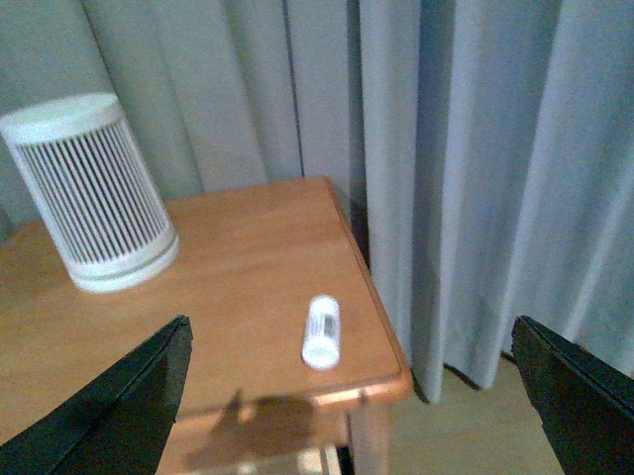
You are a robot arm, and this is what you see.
Question: Find the real distance, not the image one, between point (479, 351) and the bottle near (321, 331).
Answer: 0.604 m

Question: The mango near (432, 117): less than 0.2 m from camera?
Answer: I don't see any mango in this image.

